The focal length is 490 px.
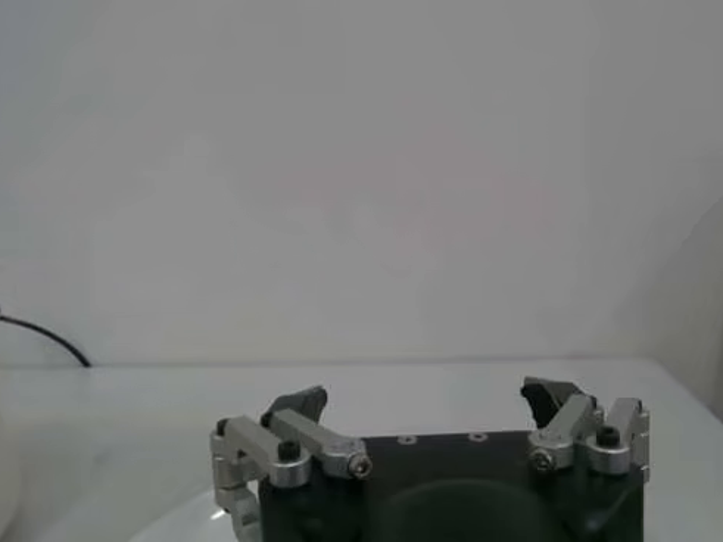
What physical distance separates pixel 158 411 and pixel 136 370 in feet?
0.53

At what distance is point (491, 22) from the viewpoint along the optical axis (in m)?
0.50

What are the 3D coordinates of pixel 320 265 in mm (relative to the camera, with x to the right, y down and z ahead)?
(-48, -6, 593)

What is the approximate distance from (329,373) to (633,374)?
0.35m

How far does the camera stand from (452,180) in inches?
21.38

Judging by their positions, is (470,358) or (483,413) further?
(470,358)

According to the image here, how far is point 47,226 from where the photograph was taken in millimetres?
646

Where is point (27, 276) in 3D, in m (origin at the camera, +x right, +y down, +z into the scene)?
(-0.439, 0.007, 0.671)

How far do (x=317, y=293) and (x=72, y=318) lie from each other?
0.34 m

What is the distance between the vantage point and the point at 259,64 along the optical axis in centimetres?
55.2

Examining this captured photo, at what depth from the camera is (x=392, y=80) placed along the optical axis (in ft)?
1.74

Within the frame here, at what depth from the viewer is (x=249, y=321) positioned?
2.055 ft

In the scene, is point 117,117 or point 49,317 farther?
point 49,317

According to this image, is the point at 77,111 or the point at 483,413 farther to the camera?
the point at 77,111

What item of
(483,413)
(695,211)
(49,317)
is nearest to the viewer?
(483,413)

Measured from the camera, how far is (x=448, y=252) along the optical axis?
1.844 feet

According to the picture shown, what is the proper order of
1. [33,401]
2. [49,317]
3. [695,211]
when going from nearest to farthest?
1. [695,211]
2. [33,401]
3. [49,317]

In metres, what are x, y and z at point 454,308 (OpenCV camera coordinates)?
(0.112, 0.045, 0.576)

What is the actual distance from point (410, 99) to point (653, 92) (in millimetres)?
257

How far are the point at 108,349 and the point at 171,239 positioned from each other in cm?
18.5

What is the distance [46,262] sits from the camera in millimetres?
662

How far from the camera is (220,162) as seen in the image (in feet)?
1.92

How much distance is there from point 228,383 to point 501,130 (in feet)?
1.40
